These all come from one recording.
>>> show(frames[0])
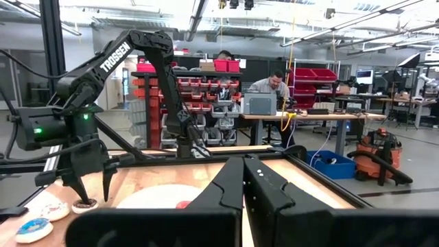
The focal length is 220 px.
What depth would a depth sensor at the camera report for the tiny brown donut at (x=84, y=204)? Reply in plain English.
The range from the camera to the tiny brown donut at (x=84, y=204) is 459 mm.
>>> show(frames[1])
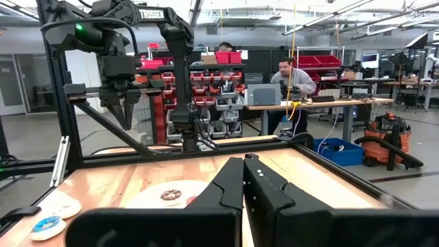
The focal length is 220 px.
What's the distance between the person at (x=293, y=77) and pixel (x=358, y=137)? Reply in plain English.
distance from the person at (x=293, y=77) to pixel (x=358, y=137) is roughly 1318 mm
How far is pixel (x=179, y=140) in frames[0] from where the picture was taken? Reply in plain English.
Looking through the camera, pixel (x=179, y=140) in frames[0] is about 730 mm away.
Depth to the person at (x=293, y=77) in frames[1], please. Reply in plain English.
The estimated depth of the person at (x=293, y=77) in frames[1] from the camera is 2620 mm.
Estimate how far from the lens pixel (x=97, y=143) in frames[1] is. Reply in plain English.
Along the camera's viewing axis, pixel (x=97, y=143) in frames[1] is 3040 mm out.
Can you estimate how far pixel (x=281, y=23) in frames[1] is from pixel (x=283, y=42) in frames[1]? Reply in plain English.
Pixel (x=281, y=23) in frames[1] lies at a distance from pixel (x=283, y=42) in frames[1] of about 405 mm.
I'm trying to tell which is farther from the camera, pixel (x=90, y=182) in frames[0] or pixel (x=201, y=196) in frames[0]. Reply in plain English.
Ranking pixel (x=90, y=182) in frames[0] and pixel (x=201, y=196) in frames[0] by depth, the farther comes out as pixel (x=90, y=182) in frames[0].
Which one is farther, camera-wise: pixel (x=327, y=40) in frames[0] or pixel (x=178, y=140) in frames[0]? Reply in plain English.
Ranking pixel (x=327, y=40) in frames[0] and pixel (x=178, y=140) in frames[0] by depth, the farther comes out as pixel (x=327, y=40) in frames[0].
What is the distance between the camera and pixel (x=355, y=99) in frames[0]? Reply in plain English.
The distance between the camera and pixel (x=355, y=99) in frames[0] comes out to 3425 mm.
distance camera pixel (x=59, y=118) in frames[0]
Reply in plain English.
The distance between the lens and pixel (x=59, y=118) in frames[0] is 423 mm.
